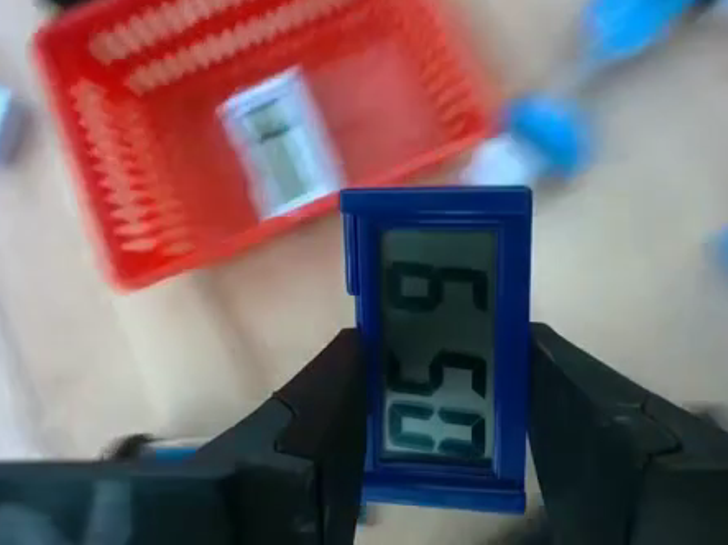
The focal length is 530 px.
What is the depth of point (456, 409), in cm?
9.6
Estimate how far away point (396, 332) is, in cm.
9.5
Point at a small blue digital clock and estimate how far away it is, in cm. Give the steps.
Location: (437, 240)
Edges: (436, 189), (436, 506)
Size in the image = 506 − 189 = 317 px
Real size ≈ 5.6 cm
Depth = focal length × real size ÷ size in the image = 530 × 5.6 ÷ 317 = 9.4 cm
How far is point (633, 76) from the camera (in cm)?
24.6
